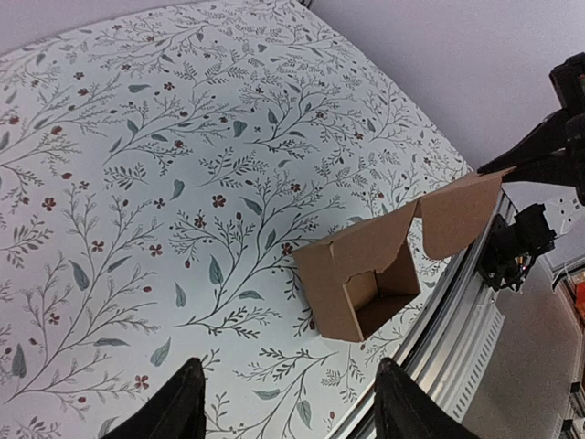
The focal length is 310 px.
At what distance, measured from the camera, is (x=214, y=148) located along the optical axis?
15.14 inches

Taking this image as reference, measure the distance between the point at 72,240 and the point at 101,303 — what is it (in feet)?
0.238

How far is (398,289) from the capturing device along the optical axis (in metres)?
0.353

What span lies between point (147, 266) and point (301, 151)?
0.858ft

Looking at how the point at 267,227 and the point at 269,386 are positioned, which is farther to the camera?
the point at 267,227

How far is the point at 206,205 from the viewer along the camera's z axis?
1.132 ft

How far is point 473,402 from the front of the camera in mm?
353

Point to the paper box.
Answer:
(361, 274)

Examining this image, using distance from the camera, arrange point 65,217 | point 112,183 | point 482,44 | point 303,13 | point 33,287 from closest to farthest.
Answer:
point 33,287 < point 65,217 < point 112,183 < point 482,44 < point 303,13

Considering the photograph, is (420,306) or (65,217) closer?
(65,217)

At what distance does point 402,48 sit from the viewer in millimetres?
660

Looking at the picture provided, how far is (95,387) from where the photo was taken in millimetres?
216

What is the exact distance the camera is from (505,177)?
170 millimetres

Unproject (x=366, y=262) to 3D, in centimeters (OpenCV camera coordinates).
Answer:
(6.1, 3.7, 23.9)

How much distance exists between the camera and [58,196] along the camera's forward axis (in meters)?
0.278

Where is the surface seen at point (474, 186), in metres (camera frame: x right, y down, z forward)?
(0.103, -0.016, 0.152)

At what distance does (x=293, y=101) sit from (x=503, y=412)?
2.084 ft

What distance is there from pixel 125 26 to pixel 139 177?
333mm
